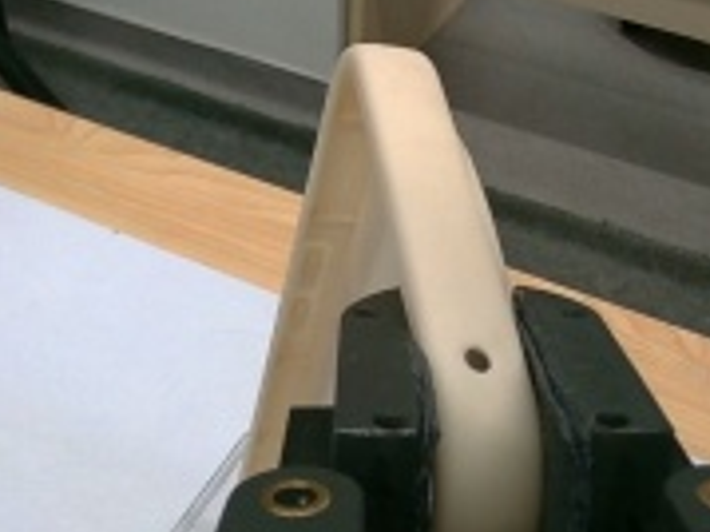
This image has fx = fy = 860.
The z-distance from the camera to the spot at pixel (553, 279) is 138.2 centimeters.
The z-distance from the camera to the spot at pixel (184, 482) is 33.9 centimeters.
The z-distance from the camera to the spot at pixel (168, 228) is 48.5 centimeters.
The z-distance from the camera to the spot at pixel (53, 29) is 187.3 centimeters.
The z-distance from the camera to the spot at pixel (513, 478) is 8.3 centimeters.
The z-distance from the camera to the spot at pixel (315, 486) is 7.3 centimeters.
